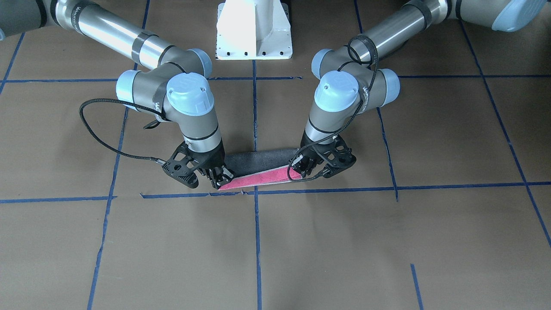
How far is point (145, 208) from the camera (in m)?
0.81
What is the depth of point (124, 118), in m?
0.92
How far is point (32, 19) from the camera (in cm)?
64.7
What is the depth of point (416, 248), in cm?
78.9
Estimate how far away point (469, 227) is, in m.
0.82
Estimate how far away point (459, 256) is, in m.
0.78
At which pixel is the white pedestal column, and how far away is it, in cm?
(246, 29), 100.5 cm
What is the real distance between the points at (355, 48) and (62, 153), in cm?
85.5
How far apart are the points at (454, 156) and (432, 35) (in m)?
0.50
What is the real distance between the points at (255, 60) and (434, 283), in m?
0.85
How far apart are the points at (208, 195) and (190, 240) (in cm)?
12.8
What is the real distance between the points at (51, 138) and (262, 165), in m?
0.63
